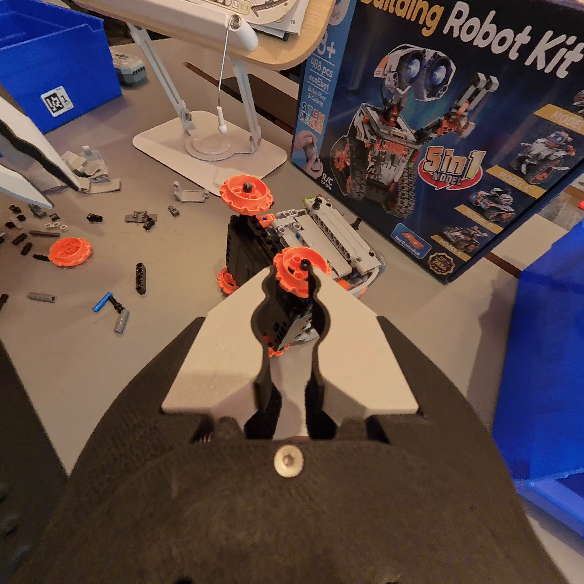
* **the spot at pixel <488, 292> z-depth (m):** 0.32
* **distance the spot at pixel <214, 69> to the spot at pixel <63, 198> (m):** 0.50
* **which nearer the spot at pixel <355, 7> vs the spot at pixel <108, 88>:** spot at pixel <355, 7>
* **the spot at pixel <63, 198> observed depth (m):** 0.33
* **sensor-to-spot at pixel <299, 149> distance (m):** 0.39
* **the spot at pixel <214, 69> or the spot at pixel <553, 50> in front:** spot at pixel <553, 50>
